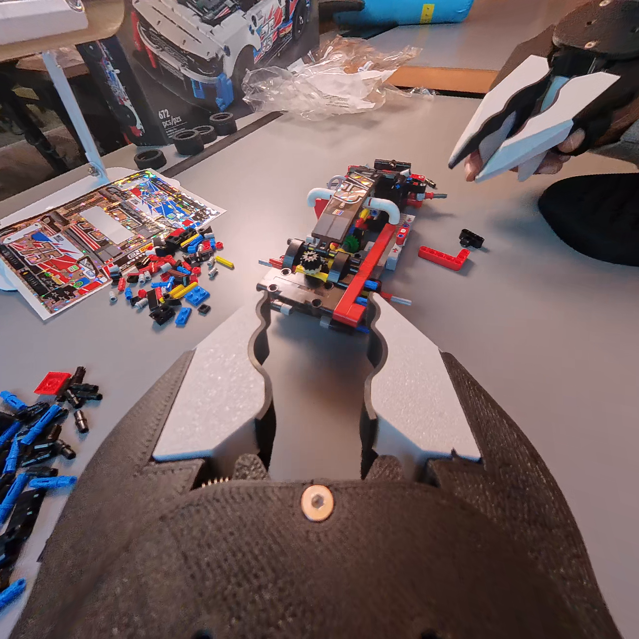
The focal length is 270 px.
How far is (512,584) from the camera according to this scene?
0.041 metres

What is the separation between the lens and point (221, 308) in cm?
23.2

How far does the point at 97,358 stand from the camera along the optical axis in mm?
208

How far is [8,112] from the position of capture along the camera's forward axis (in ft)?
4.003

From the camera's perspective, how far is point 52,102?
1.347m

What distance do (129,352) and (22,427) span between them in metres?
0.073

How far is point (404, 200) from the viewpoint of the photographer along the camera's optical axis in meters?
0.285

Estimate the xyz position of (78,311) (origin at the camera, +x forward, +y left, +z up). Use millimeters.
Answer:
(238, 214, 7)

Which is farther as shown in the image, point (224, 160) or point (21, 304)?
point (224, 160)

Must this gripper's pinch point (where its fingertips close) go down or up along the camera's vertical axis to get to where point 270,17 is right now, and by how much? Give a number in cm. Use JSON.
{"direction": "up", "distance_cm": 50.7}

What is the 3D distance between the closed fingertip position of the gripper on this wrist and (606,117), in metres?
0.252

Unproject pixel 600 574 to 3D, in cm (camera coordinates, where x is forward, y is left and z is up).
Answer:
(12.0, -12.6, -11.5)

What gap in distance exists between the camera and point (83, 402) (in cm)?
18.5

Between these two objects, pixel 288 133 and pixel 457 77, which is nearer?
pixel 288 133

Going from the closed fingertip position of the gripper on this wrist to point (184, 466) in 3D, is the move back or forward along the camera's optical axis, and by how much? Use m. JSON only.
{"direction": "back", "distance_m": 0.093}

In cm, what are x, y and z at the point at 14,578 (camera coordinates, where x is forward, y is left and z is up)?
(13.2, 15.0, -12.7)

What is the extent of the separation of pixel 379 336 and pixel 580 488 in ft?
0.475

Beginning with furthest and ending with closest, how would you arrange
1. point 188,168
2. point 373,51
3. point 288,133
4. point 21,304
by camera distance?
point 373,51
point 288,133
point 188,168
point 21,304

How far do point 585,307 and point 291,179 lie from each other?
339 millimetres

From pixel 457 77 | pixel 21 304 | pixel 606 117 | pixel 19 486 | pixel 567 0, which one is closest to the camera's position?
pixel 19 486

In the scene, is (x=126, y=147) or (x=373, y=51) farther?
(x=373, y=51)

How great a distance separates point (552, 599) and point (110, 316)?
0.292 meters

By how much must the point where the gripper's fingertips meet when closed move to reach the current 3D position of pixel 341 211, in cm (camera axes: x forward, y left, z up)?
(3.9, -1.6, 6.3)

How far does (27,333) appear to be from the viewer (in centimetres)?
22.7

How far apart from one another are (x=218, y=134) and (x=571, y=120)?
48.9cm

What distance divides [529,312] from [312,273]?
172mm

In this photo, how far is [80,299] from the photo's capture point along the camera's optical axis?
0.806 feet
